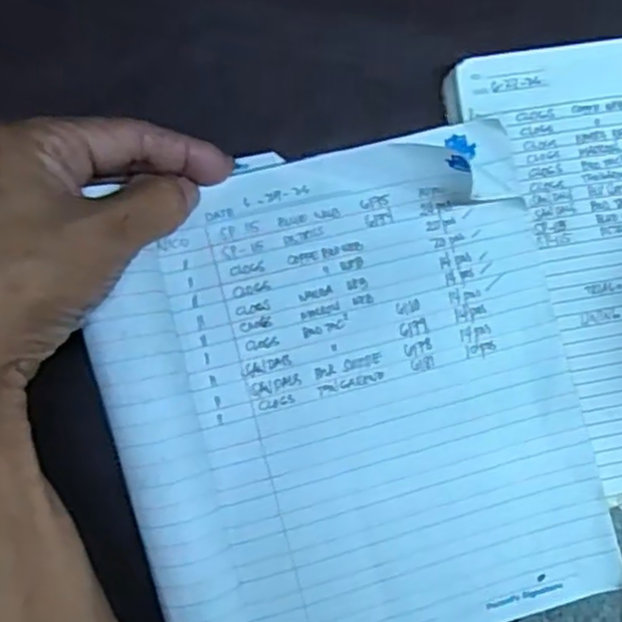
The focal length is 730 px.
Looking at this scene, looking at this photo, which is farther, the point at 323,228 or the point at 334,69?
the point at 334,69

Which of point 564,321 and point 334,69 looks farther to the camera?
point 334,69

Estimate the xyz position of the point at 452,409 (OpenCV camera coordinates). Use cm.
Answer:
(6.0, 4.2, 30.3)

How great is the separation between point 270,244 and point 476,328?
0.303 ft

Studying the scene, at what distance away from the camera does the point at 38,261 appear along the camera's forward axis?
23.8 cm

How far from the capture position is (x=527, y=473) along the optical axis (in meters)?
0.302

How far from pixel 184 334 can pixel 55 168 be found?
7.6 centimetres

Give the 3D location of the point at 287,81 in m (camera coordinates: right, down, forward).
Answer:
(-0.009, -0.103, 0.339)

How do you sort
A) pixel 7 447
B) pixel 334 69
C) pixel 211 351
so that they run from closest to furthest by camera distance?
pixel 7 447 < pixel 211 351 < pixel 334 69

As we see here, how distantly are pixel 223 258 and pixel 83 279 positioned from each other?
0.064m

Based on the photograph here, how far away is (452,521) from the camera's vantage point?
0.300 meters

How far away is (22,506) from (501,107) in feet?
0.796

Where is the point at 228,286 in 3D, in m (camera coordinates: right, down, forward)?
(-0.032, -0.009, 0.297)

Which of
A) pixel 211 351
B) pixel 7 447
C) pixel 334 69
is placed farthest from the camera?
pixel 334 69

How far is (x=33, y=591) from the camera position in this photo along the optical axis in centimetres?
24.0

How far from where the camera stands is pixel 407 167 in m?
0.310

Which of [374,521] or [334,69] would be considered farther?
[334,69]

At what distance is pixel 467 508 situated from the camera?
0.301m

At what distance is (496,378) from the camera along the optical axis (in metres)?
0.305

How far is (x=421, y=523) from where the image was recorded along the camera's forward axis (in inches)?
11.76

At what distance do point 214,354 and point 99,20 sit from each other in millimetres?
157

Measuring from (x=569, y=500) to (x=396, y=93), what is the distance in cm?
19.5

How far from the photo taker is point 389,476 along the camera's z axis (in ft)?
0.978
